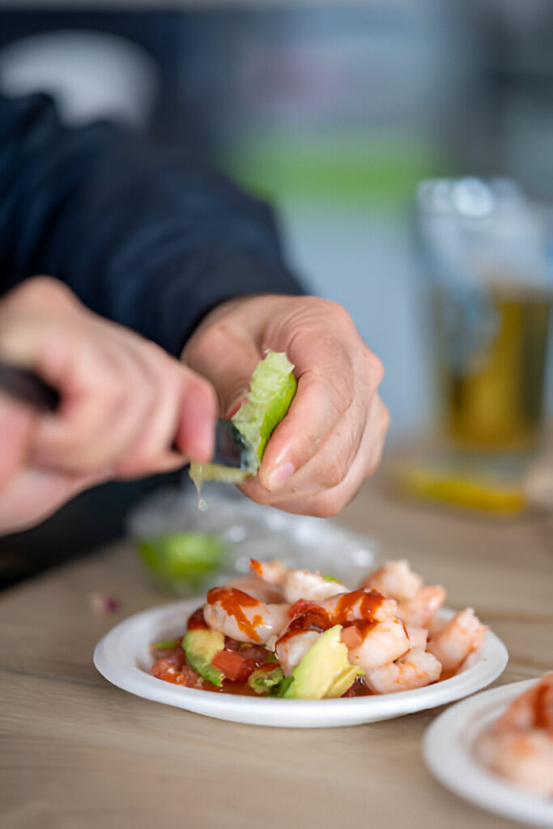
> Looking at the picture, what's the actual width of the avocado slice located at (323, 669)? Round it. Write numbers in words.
two centimetres
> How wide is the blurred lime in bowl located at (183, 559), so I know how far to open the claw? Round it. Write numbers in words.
four centimetres
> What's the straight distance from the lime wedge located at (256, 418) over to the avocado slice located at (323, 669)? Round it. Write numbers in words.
eleven centimetres
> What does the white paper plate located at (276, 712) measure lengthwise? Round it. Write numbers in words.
fifteen centimetres
